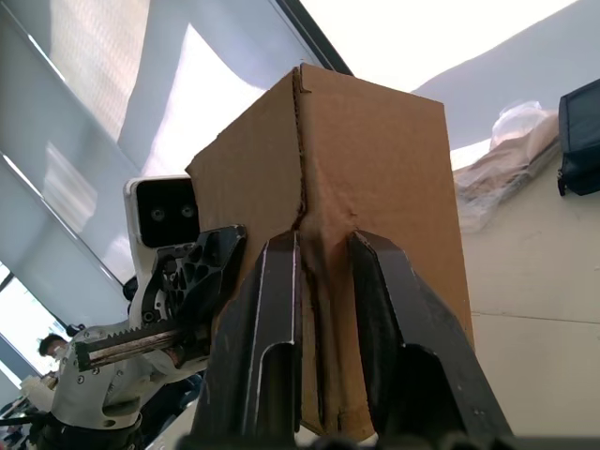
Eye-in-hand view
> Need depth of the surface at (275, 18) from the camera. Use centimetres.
87.5
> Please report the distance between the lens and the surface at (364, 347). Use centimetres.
7.5
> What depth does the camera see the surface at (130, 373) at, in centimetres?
24.3
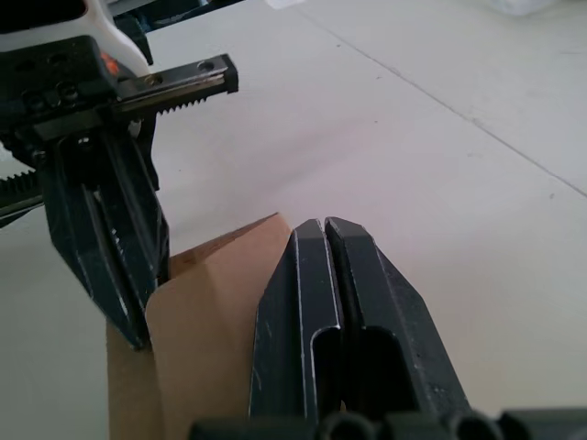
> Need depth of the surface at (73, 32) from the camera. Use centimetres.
12.0
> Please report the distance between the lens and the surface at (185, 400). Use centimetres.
8.0
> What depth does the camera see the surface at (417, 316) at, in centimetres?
6.3
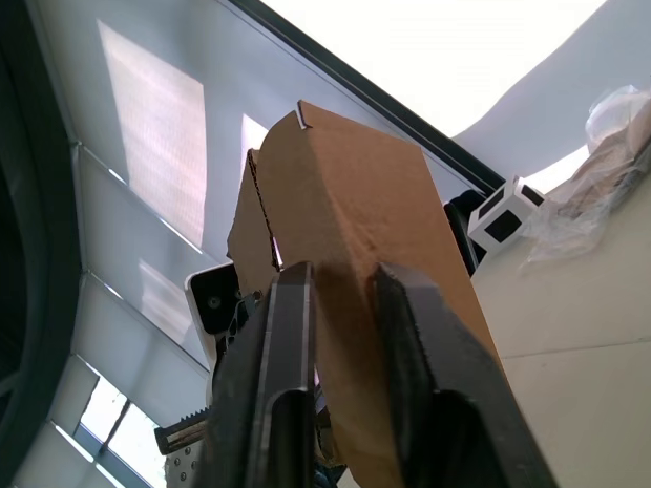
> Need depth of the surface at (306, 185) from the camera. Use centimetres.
11.0
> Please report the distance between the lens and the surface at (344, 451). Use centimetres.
10.2
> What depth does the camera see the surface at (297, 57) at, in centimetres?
96.9
